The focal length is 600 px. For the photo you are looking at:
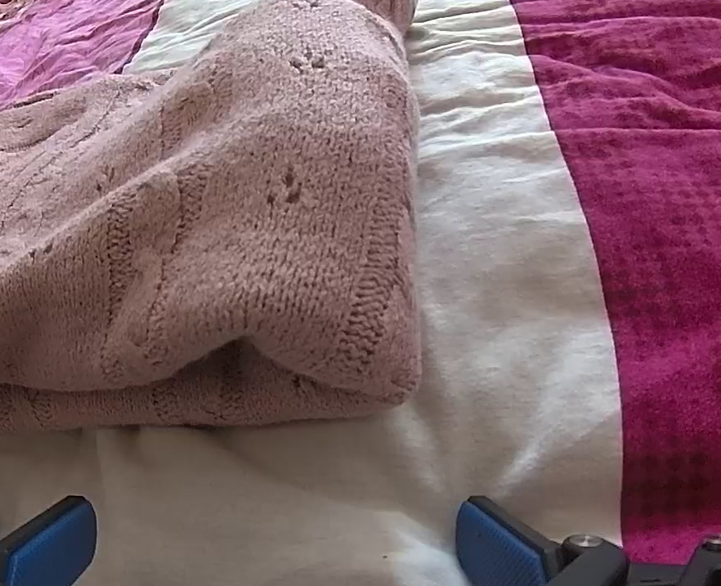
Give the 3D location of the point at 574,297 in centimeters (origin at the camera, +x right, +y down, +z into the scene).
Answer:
(6.2, 0.0, 16.9)

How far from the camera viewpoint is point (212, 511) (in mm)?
158

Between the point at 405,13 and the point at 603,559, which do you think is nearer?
the point at 603,559

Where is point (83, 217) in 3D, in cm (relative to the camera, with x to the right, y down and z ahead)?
(-7.9, -2.3, 16.3)

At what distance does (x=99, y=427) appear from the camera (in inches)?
7.30

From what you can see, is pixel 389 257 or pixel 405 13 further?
pixel 405 13

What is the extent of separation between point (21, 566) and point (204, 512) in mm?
81

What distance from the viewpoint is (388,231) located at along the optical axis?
5.86 inches

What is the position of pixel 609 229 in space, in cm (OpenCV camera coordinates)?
(7.8, -2.1, 17.9)

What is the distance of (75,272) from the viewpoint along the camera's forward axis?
15.7 cm

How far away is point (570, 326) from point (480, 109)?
11.3cm

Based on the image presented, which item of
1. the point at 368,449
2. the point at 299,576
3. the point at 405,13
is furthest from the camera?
the point at 405,13

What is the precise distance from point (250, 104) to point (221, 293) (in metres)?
0.062

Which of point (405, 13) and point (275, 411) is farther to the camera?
point (405, 13)

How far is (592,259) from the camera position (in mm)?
175

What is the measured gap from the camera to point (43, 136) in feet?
0.924

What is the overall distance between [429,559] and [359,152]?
10.2 cm

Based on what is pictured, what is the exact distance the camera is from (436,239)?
195 millimetres

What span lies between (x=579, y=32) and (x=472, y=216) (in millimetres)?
145

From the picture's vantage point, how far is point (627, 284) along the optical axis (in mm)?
167

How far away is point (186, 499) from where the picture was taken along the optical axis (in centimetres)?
16.2

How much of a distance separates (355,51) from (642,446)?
139mm

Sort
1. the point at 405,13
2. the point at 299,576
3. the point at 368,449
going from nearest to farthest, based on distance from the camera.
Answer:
1. the point at 299,576
2. the point at 368,449
3. the point at 405,13
